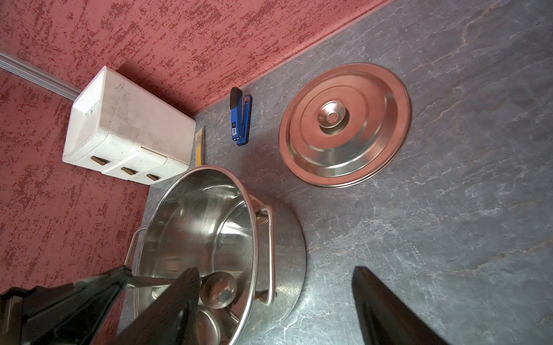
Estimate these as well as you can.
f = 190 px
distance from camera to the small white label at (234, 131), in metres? Relative to the camera, the small white label at (234, 131) sits at a depth of 0.522m.
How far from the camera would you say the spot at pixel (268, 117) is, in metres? The camera is separated from the spot at pixel (268, 117) by 0.521m.
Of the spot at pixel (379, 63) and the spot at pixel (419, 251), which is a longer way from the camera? Of the two, the spot at pixel (379, 63) and the spot at pixel (419, 251), the farther is the spot at pixel (379, 63).
